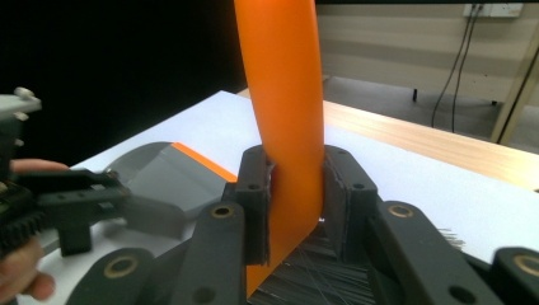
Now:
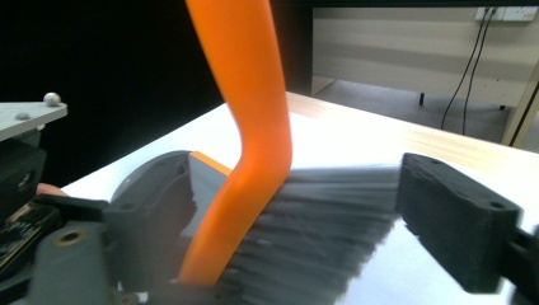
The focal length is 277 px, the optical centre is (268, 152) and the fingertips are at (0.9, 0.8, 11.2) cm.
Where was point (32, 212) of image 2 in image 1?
[9, 192]
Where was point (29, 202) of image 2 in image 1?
[6, 181]
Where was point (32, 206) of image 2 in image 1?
[9, 186]
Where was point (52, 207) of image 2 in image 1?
[25, 188]
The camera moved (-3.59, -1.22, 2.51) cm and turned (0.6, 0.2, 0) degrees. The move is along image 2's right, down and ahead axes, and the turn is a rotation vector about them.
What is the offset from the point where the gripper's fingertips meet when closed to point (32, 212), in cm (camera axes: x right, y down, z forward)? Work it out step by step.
Same point in image 1: (9, 192)
Lens distortion: small
Corrected for the turn = (9, 192) rotated by (-0.6, -0.2, 0) degrees = (7, 195)
Shift in x = 7 − 32 = -25 px
Pixels from centre = 7 − 268 = -261 px
Depth = (focal length × move right − pixels from centre × move ahead) / shift = (277 × (-3.59) − (-261) × 2.51) / (-25) = (-994.43 − (-655.11)) / (-25) = -339.32 / (-25) = 13.6 cm
Right of the camera = (x − centre x) × depth / focal length = (32 − 268) × 13.6 / 277 = -11.6 cm
Down from the camera = (y − centre y) × depth / focal length = (212 − 152) × 13.6 / 277 = 2.9 cm
From the fingertips = (right, down, depth) − fingertips = (-11.6, 2.9, 13.6) − (0.9, 0.8, 11.2) = (-12.5, 2.1, 2.4) cm
Between the fingers? no
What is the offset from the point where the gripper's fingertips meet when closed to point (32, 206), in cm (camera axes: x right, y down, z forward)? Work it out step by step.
Same point in image 1: (9, 186)
Lens distortion: small
Corrected for the turn = (9, 186) rotated by (-0.6, -0.2, 0) degrees = (7, 189)
Shift in x = 7 − 32 = -25 px
Pixels from centre = 7 − 268 = -261 px
Depth = (focal length × move right − pixels from centre × move ahead) / shift = (277 × (-3.59) − (-261) × 2.51) / (-25) = (-994.43 − (-655.11)) / (-25) = -339.32 / (-25) = 13.6 cm
Right of the camera = (x − centre x) × depth / focal length = (32 − 268) × 13.6 / 277 = -11.6 cm
Down from the camera = (y − centre y) × depth / focal length = (206 − 152) × 13.6 / 277 = 2.7 cm
From the fingertips = (right, down, depth) − fingertips = (-11.6, 2.7, 13.6) − (0.9, 0.8, 11.2) = (-12.5, 1.9, 2.4) cm
Between the fingers? no
